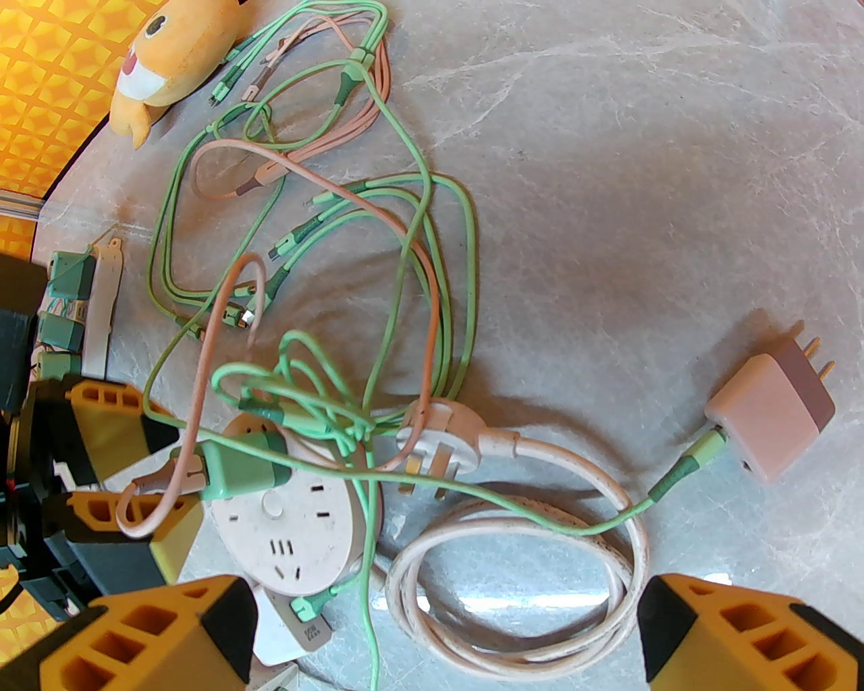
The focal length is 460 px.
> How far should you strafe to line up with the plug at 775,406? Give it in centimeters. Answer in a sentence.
The off-center distance of the plug at 775,406 from the gripper centerline is 12.4 centimeters to the right.
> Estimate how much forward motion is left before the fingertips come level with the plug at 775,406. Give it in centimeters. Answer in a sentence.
The approach depth from the fingertips to the plug at 775,406 is about 5.2 centimeters.
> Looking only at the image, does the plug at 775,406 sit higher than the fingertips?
Yes.
